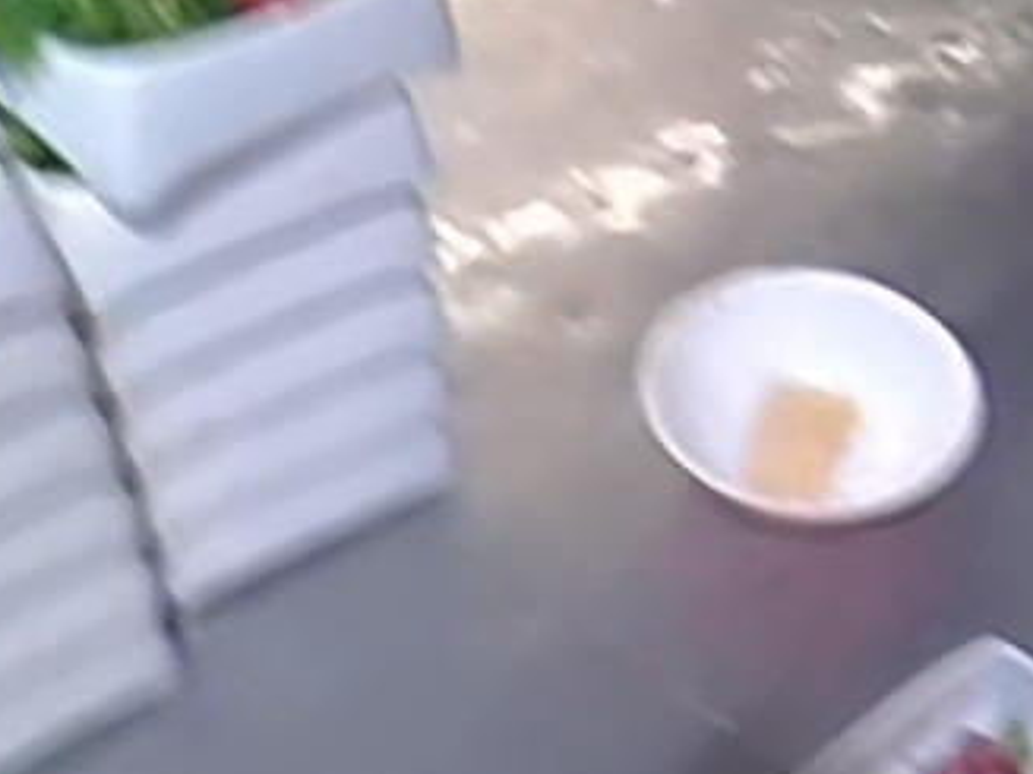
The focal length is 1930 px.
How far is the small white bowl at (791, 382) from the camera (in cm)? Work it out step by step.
Edges: (635, 400), (987, 400)
True size ≈ 13.6 cm
Size in the image = 987 - 635 = 352 px
Depth = focal length · true size / size in the image = 1930 · 13.6 / 352 = 74.6 cm
